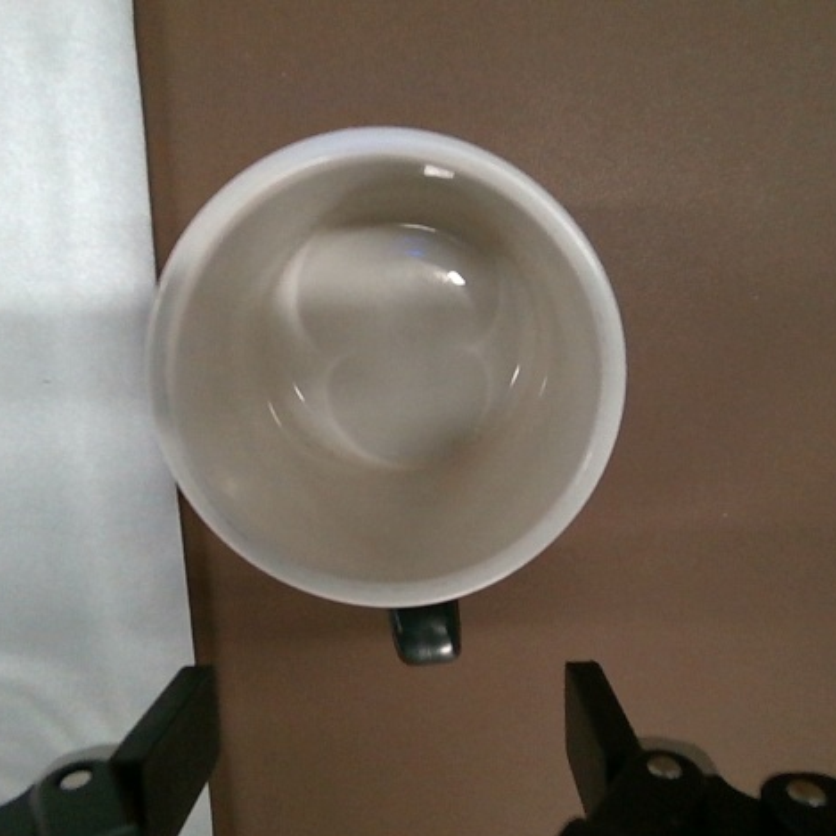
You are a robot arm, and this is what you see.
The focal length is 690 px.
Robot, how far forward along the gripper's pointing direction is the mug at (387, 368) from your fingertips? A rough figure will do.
7 centimeters
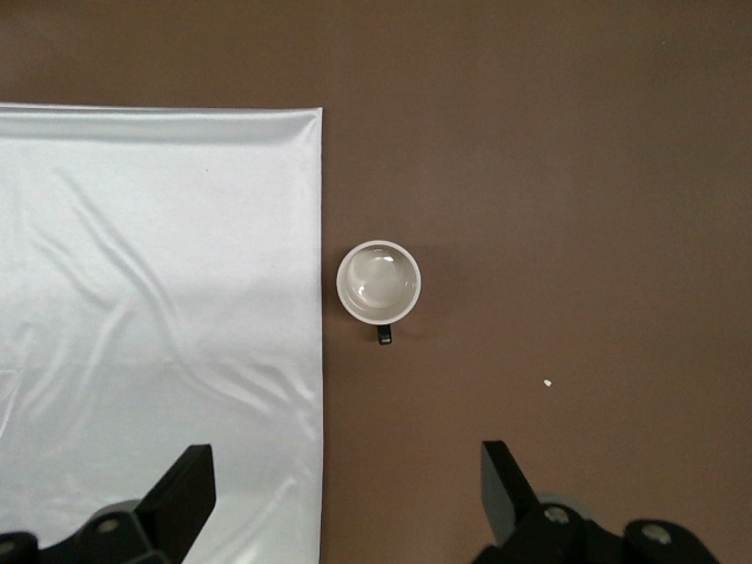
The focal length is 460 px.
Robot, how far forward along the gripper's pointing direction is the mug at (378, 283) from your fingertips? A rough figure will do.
44 centimeters
